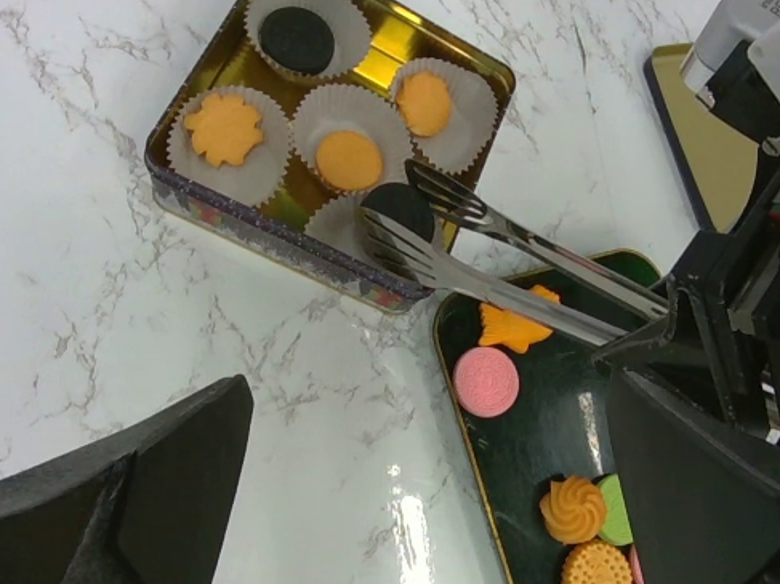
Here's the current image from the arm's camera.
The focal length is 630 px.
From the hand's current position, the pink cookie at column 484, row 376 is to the right.
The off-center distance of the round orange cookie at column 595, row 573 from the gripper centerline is 10.3 centimeters to the right.
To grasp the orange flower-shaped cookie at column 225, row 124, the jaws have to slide left.
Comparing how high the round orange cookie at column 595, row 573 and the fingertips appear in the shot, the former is lower.
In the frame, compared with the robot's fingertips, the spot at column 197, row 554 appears lower.
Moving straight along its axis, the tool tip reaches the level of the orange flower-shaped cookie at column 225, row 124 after 23.1 centimeters.
